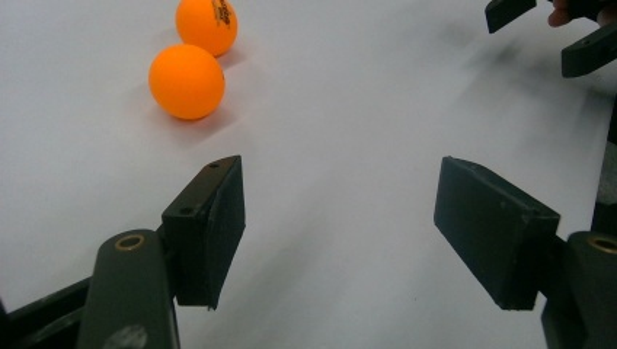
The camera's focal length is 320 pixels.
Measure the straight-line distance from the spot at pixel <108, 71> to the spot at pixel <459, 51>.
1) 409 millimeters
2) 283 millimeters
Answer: 2)
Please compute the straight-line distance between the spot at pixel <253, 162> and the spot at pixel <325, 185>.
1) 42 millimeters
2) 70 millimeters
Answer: 1)
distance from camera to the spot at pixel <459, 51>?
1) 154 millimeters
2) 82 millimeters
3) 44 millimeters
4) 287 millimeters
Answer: 4)
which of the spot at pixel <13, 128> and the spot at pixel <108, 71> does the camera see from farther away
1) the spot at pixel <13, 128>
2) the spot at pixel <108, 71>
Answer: 2)
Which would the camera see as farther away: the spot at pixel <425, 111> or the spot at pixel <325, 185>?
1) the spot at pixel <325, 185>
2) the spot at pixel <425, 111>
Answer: 2)
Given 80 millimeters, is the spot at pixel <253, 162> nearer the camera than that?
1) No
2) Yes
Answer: 1)
